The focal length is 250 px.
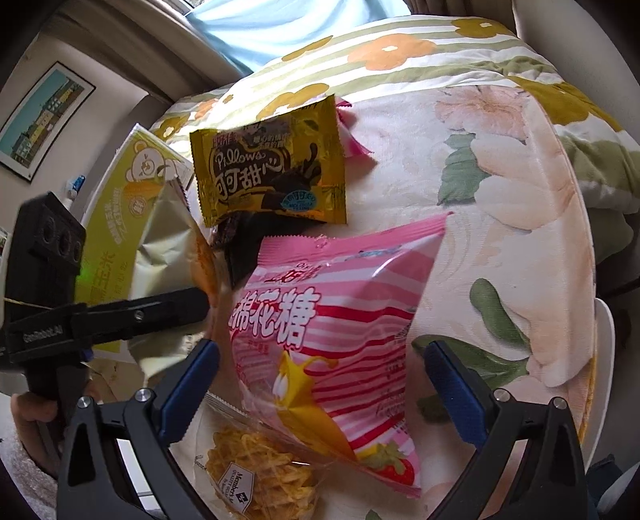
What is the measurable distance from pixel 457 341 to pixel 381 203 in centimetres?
9.4

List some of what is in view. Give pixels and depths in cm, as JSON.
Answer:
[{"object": "pink marshmallow bag", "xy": [332, 340], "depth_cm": 6.9}]

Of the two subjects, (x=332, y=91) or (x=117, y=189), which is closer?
(x=117, y=189)

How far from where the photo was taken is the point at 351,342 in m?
0.071

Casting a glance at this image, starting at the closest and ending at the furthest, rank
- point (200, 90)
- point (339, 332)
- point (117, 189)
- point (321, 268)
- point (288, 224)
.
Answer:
point (339, 332) < point (321, 268) < point (288, 224) < point (117, 189) < point (200, 90)

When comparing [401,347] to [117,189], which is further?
[117,189]

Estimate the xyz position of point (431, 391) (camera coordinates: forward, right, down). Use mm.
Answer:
(101, 54, 58)

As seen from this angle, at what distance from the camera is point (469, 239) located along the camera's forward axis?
4.51 inches

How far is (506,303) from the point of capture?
95mm

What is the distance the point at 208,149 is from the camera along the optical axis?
0.491ft

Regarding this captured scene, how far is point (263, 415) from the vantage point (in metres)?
0.084

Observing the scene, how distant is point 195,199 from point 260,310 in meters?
0.255

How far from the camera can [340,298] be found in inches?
2.82

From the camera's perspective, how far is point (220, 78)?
3.524ft

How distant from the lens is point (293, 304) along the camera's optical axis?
0.270 feet

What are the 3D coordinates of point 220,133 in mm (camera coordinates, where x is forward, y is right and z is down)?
(139, -69, -96)

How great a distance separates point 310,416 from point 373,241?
65 millimetres
